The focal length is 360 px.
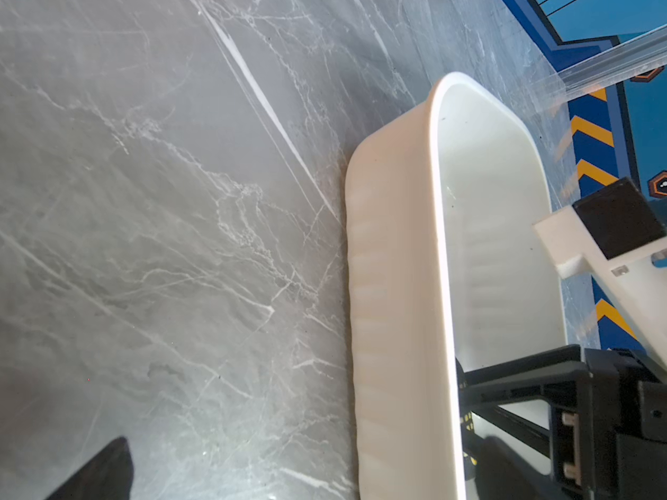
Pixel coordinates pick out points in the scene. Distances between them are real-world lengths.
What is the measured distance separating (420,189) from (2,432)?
163 millimetres

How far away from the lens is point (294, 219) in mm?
179

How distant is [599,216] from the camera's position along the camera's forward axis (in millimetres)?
181

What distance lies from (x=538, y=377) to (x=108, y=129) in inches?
8.57

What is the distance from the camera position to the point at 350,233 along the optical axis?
0.644 ft

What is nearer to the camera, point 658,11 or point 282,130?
point 282,130

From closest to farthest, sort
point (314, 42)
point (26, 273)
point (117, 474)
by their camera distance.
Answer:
point (117, 474) < point (26, 273) < point (314, 42)

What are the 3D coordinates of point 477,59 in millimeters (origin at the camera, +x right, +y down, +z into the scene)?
(151, -188, 388)

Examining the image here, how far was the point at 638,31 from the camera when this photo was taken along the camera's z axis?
0.613 meters

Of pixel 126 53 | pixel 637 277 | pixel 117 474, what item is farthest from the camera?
pixel 637 277

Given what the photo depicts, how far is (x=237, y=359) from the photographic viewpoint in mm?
146

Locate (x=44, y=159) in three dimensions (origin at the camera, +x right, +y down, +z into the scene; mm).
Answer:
(-93, -27, 110)

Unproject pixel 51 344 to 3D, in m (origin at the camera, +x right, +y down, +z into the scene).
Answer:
(-0.087, 0.027, 0.104)

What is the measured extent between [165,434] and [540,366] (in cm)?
18.2

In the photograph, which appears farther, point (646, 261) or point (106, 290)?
point (646, 261)

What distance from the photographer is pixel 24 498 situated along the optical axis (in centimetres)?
9.4

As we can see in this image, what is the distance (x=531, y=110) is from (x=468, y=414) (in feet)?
1.463

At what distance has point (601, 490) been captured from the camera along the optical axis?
15.8 cm

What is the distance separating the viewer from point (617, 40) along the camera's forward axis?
0.632 meters

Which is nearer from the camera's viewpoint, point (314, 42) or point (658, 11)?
point (314, 42)

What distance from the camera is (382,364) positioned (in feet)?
0.554

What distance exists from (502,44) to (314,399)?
1.529 ft

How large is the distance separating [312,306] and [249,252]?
0.141 feet
